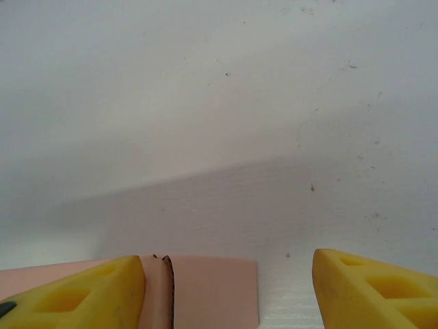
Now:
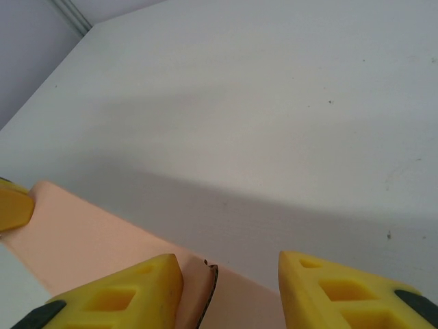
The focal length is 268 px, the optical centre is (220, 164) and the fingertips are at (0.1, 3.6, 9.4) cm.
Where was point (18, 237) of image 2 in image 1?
out of view
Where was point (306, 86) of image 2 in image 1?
[200, 64]
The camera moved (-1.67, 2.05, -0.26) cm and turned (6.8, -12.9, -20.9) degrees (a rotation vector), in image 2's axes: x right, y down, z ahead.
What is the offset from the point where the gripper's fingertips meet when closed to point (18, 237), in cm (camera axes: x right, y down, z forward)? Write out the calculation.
Same point in image 1: out of view, so can't triangulate
Estimated depth ≈ 15.0 cm
Right of the camera = (x − centre x) × depth / focal length = (18 − 220) × 15.0 / 268 = -11.3 cm
Down from the camera = (y − centre y) × depth / focal length = (237 − 164) × 15.0 / 268 = 4.1 cm
From the fingertips = (right, down, depth) − fingertips = (-11.3, 4.1, 15.0) − (0.1, 3.6, 9.4) = (-11.4, 0.5, 5.6) cm
Between the fingers? no
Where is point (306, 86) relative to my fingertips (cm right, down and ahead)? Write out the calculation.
Same point in image 1: (200, 64)
Lens distortion: small
Without the rotation = (200, 64) rotated by (-6.8, 12.9, 20.9) degrees = (290, 107)
Disparity in y = 107 − 86 = 21 px
Pixels from centre = 107 − 164 = -57 px
Depth = (focal length × move down − pixels from centre × move ahead) / disparity = (268 × 2.05 − (-57) × (-0.26)) / 21 = (549.4 − 14.82) / 21 = 534.58 / 21 = 25.5 cm
Right of the camera = (x − centre x) × depth / focal length = (306 − 220) × 25.5 / 268 = 8.2 cm
Down from the camera = (y − centre y) × depth / focal length = (86 − 164) × 25.5 / 268 = -7.4 cm
From the fingertips = (right, down, depth) − fingertips = (8.2, -7.4, 25.5) − (0.1, 3.6, 9.4) = (8.1, -11.0, 16.1) cm
Between the fingers? no
